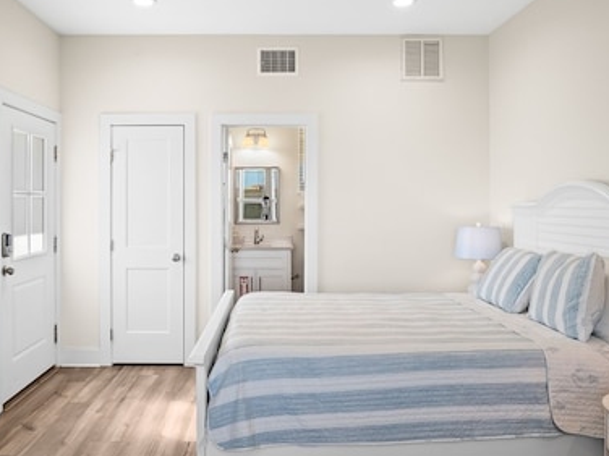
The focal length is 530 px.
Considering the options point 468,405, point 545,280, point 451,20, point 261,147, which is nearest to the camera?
point 468,405

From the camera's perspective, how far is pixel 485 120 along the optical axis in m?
4.55

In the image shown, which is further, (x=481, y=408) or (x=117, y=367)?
(x=117, y=367)

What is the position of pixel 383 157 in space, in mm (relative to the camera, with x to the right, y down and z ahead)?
(641, -596, 4472)

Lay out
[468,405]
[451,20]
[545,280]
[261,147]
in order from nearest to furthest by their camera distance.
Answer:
1. [468,405]
2. [545,280]
3. [451,20]
4. [261,147]

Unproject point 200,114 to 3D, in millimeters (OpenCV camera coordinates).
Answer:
(-882, -960, 4286)

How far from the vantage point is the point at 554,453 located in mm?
2532

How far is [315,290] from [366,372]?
2042 mm

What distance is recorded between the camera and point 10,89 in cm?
328

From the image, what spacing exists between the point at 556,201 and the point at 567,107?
0.59 metres

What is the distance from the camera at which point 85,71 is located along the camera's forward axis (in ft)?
13.6

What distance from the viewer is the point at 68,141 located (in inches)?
164

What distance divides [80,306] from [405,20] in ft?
11.5

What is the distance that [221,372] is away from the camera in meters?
2.34

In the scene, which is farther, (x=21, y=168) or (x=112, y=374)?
(x=112, y=374)

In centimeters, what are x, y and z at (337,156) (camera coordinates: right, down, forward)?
(26, -61, 443)

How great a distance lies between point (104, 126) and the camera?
13.7ft

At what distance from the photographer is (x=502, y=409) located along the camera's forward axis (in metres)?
2.47

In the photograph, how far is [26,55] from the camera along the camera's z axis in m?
3.51

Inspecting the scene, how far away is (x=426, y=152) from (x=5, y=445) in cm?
366

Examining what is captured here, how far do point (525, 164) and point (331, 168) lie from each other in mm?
1437

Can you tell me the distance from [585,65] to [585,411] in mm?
1960
